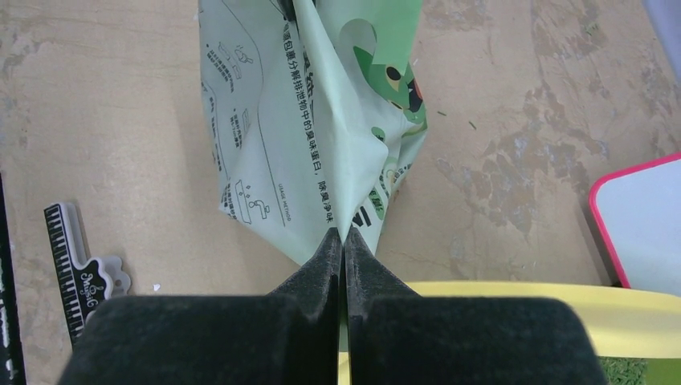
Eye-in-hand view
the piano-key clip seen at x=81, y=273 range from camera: 25.8 centimetres
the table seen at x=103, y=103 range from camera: 29.9 centimetres
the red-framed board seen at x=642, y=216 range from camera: 30.9 centimetres
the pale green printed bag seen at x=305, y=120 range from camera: 16.3 centimetres
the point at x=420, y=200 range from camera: 33.0 centimetres
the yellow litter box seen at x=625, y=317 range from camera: 21.5 centimetres
